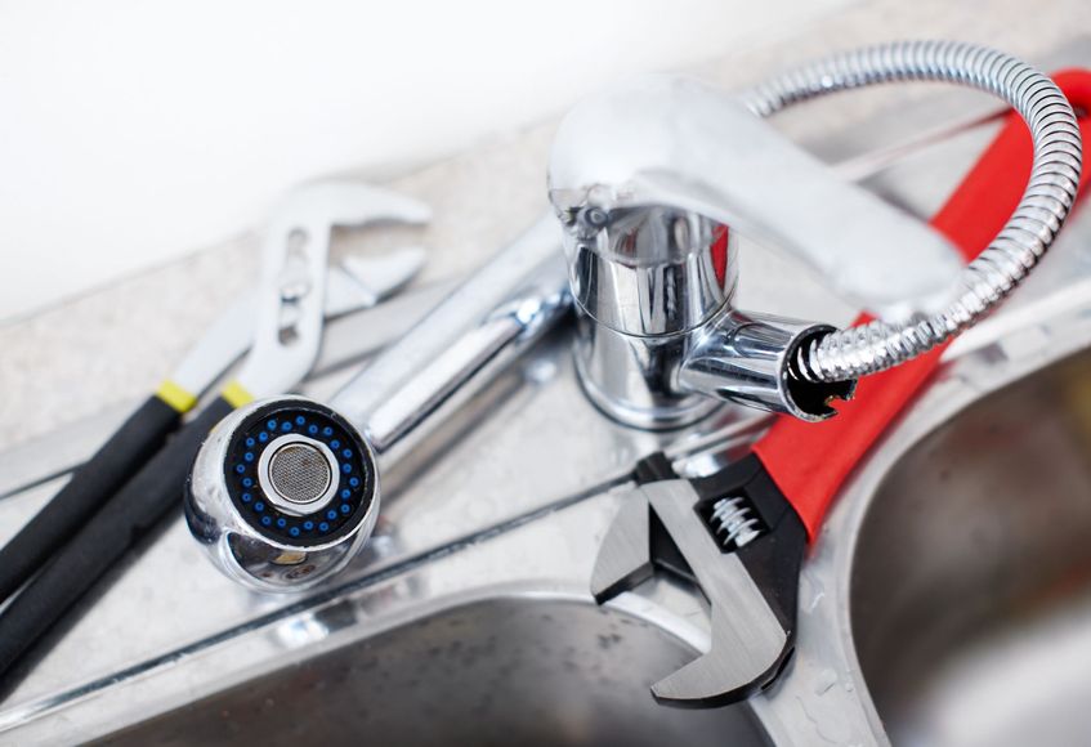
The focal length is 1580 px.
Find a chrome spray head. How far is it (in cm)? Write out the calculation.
Position in the image: (340, 448)
Opposite edges: (211, 557), (562, 258)
Size in pixels = sqrt((562 - 211)^2 + (557 - 258)^2) = 461 px
Real size ≈ 14.4 cm
Distance from the camera = focal length * real size / size in pixels = 1580 * 14.4 / 461 = 49.4 cm
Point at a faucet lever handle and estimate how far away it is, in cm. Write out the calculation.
Position in the image: (747, 188)
Opposite edges: (569, 115), (956, 281)
Size in pixels = sqrt((956 - 569)^2 + (281 - 115)^2) = 421 px
Real size ≈ 10.7 cm
Distance from the camera = focal length * real size / size in pixels = 1580 * 10.7 / 421 = 40.2 cm
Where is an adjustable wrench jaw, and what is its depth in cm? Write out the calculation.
Position in the image: (718, 576)
Opposite edges: (664, 460), (756, 692)
Size in pixels = sqrt((756 - 664)^2 + (692 - 460)^2) = 250 px
Real size ≈ 8.0 cm
Distance from the camera = focal length * real size / size in pixels = 1580 * 8.0 / 250 = 50.6 cm
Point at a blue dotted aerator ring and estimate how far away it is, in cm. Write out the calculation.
Position in the image: (344, 474)
Opposite edges: (235, 432), (366, 515)
Size in pixels = sqrt((366 - 235)^2 + (515 - 432)^2) = 155 px
Real size ≈ 4.8 cm
Distance from the camera = focal length * real size / size in pixels = 1580 * 4.8 / 155 = 48.9 cm
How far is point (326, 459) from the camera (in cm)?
49.1
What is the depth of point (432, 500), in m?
0.546
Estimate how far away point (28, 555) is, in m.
0.514
